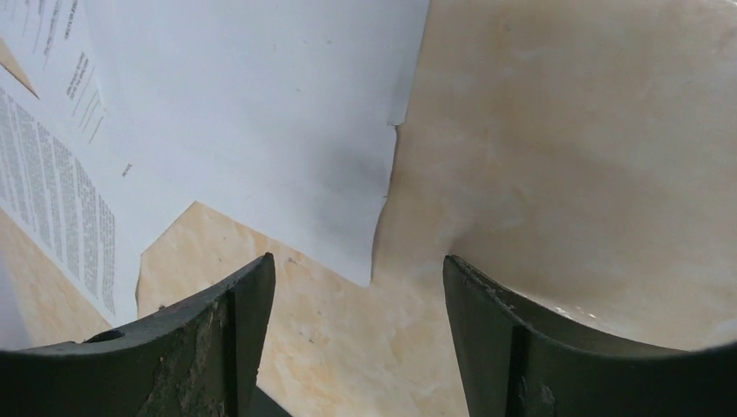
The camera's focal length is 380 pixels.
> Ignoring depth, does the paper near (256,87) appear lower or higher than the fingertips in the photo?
higher
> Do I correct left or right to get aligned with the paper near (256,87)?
left
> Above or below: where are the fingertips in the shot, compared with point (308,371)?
above
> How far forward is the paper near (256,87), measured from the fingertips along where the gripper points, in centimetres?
approximately 7.2 centimetres
